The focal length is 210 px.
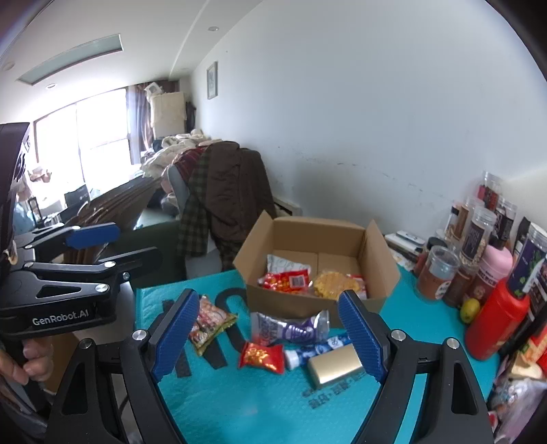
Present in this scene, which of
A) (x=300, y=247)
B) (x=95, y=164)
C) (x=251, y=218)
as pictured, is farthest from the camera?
(x=95, y=164)

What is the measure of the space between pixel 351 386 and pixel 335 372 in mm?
51

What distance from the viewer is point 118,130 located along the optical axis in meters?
2.498

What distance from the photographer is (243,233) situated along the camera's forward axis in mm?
954

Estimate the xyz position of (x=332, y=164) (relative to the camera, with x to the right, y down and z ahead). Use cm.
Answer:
(25.1, -27.9, 79.2)

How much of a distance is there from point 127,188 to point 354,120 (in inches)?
44.27

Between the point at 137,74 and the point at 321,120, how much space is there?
2.857m

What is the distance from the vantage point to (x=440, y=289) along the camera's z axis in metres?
0.330

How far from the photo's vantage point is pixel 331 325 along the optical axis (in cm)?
33.2

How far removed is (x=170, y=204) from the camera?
1481 mm

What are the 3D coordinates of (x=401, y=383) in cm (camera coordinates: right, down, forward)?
(4.3, 4.9, 4.5)

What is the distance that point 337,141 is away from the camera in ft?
2.405

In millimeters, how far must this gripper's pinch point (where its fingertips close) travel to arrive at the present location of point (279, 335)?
200

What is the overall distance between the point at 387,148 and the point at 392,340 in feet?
2.198

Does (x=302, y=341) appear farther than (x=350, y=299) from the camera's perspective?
Yes

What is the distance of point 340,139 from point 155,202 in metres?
1.575

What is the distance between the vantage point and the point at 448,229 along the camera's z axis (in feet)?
1.353

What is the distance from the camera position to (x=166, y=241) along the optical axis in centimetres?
99.6

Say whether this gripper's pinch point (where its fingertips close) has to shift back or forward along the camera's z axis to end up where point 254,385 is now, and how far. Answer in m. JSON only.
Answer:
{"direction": "forward", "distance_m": 0.119}

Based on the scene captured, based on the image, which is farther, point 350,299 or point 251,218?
point 251,218

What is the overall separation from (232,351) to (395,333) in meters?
0.297

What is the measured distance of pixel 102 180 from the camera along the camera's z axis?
2.697 metres

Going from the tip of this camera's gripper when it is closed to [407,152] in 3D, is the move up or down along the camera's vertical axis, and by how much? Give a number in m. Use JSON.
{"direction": "up", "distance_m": 0.280}

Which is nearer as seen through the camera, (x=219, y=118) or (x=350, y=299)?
(x=350, y=299)

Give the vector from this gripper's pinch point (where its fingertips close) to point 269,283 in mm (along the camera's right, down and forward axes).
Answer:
(-1, 60, 264)

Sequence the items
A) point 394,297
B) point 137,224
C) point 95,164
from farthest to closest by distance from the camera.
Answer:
point 95,164 > point 137,224 > point 394,297

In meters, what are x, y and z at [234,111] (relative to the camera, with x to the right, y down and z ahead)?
(-0.267, -0.925, 1.400)
